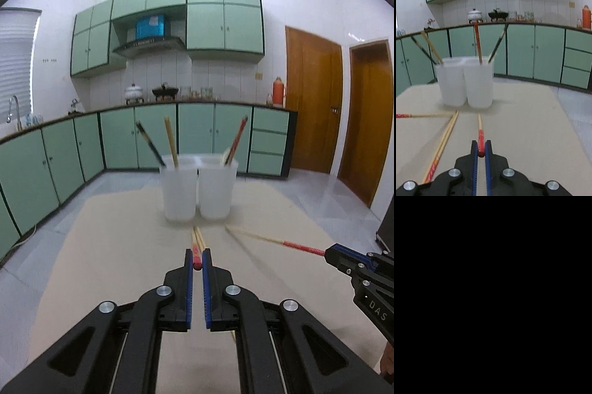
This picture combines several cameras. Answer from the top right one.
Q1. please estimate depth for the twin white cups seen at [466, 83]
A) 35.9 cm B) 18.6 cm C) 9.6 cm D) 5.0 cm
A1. A

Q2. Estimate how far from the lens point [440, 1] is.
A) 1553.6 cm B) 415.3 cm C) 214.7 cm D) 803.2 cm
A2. C

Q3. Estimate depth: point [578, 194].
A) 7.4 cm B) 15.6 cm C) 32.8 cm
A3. B

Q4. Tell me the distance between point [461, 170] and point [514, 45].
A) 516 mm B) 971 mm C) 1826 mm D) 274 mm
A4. C

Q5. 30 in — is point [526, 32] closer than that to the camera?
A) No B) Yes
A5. A

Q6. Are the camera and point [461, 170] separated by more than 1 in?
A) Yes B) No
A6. A

